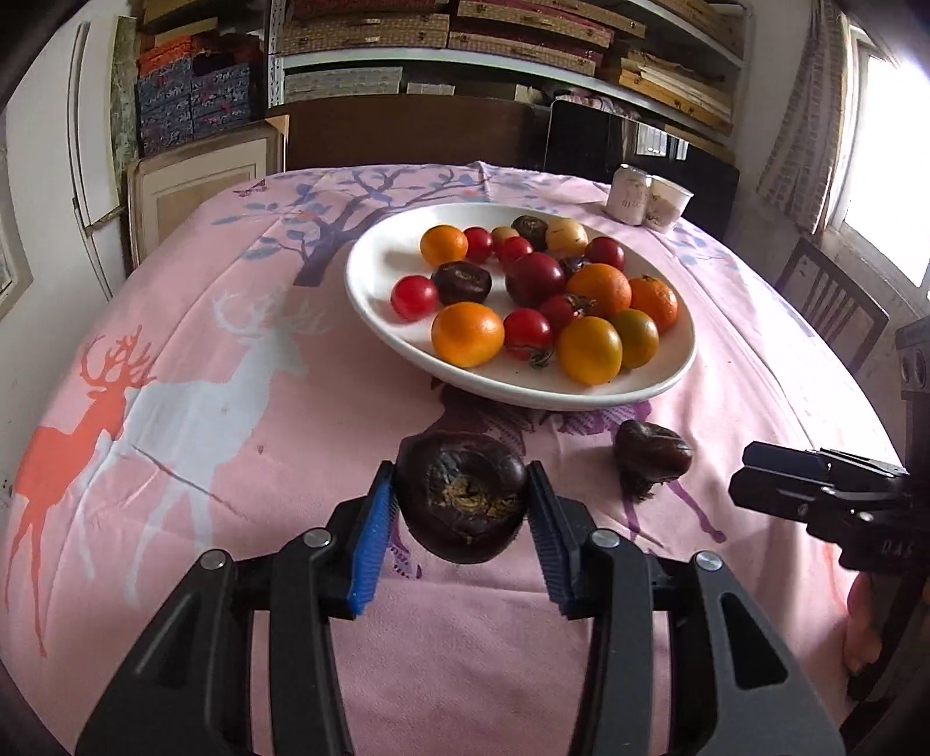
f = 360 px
* **grip width for the small red tomato at [414, 295]:** 1.2 inches
* **viewer distance to the paper cup at [669, 198]:** 17.0 inches
* **the small red tomato at [414, 295] camera distance:** 8.3 inches
* **viewer distance to the white plate:** 10.2 inches
